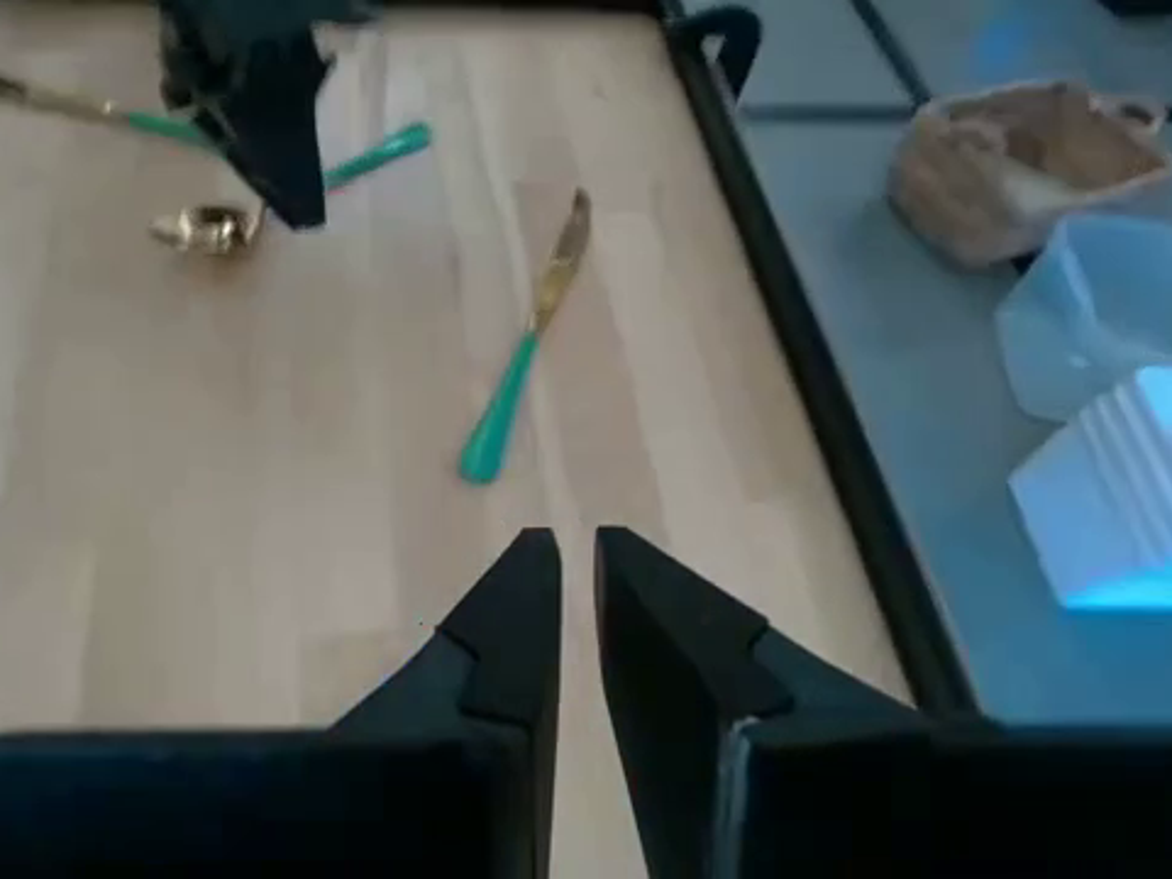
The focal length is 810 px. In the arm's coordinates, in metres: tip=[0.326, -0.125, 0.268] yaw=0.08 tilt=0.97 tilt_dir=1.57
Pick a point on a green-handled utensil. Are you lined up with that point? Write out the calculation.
Green-handled utensil: pixel (482, 462)
Where the gripper would land if it went straight down: (444, 851)
Offset right in the image: about 0.010 m
Offset up in the image: about 0.181 m
Image right, in the arm's axes = (cos(yaw), sin(yaw)) = (cos(0.08), sin(0.08)) = (0.997, 0.080)
Image up, in the arm's axes = (-sin(yaw), cos(yaw)) = (-0.080, 0.997)
Move = offset right * image right + offset up * image up = 0.010 * (0.997, 0.080) + 0.181 * (-0.080, 0.997) = (-0.005, 0.181) m
New position = tip + move = (0.326, -0.125) + (-0.005, 0.181) = (0.321, 0.056) m
Length of the move = sqrt((-0.005)^2 + 0.181^2) = 0.181 m
Lined up (within 0.02 m)? 0.181 >= 0.02, so no
